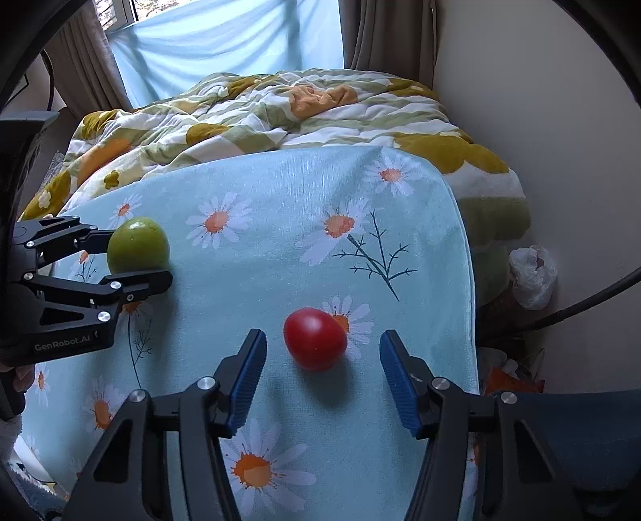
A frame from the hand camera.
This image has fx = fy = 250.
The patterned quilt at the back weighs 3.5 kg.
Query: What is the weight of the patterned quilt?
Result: The patterned quilt weighs 3.5 kg.
Query: Say how far the rumpled quilt at column 280, row 108 is from the green fruit at column 138, row 244. Answer in inches. Digits only.
Result: 23.7
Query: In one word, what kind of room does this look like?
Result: Bedroom
Query: Estimate depth: the rumpled quilt at column 280, row 108. Answer in inches. Digits only.
Result: 21.6
Query: Give me the range from the camera to the cloth at column 280, row 240. Answer in inches. Digits only.
Result: 6.8
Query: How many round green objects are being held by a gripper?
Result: One round green object is being held.
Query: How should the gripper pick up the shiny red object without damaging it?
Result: Close the jaws slowly around its sides and use only a light grip so it isn't squashed.
Query: Find the distance between the green fruit at column 138, row 244 and the camera. Answer in inches. Digits only.
Result: 5.1
